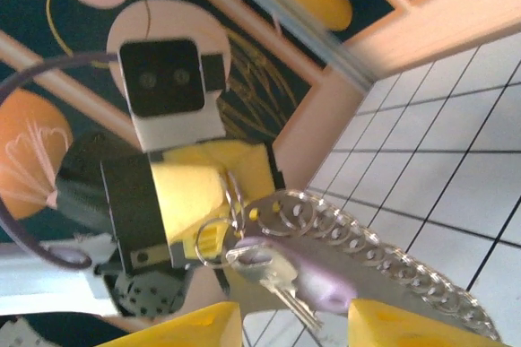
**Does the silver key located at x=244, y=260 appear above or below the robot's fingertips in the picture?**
Above

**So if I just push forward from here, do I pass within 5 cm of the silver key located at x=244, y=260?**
Yep

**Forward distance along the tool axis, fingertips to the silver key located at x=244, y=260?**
42 mm

